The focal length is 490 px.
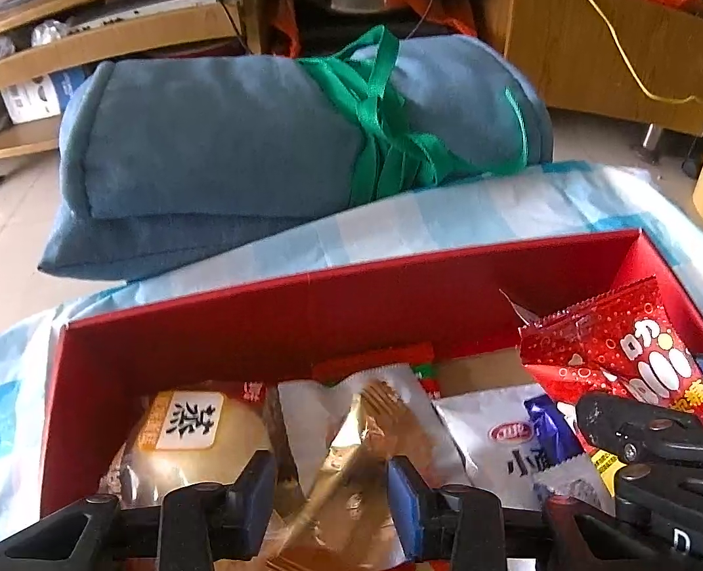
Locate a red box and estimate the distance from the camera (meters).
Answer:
(271,312), 0.196 meters

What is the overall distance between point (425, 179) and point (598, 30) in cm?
54.5

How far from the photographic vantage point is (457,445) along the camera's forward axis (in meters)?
0.190

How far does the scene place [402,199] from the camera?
0.309 m

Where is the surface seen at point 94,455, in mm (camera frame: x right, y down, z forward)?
(-104, 66, 170)

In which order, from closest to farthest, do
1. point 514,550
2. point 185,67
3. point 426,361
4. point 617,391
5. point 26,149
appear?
point 514,550 < point 617,391 < point 426,361 < point 185,67 < point 26,149

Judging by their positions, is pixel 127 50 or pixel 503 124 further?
pixel 127 50

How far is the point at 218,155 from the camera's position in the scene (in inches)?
10.51

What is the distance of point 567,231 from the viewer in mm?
300

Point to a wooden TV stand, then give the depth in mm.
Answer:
(625,27), 589 mm

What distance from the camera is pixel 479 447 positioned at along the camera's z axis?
0.608 feet

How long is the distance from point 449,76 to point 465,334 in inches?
8.46

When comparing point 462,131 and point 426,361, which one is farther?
point 462,131

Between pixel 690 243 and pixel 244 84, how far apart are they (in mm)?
325

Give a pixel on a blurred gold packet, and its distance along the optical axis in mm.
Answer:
[343, 489], 148 mm

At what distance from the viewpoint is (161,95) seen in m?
0.272

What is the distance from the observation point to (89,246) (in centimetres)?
25.5

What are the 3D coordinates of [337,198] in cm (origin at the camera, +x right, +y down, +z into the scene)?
(-0.8, -5.5, 30.6)

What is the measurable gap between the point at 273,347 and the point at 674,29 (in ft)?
2.589

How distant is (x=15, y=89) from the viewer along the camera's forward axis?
753 mm
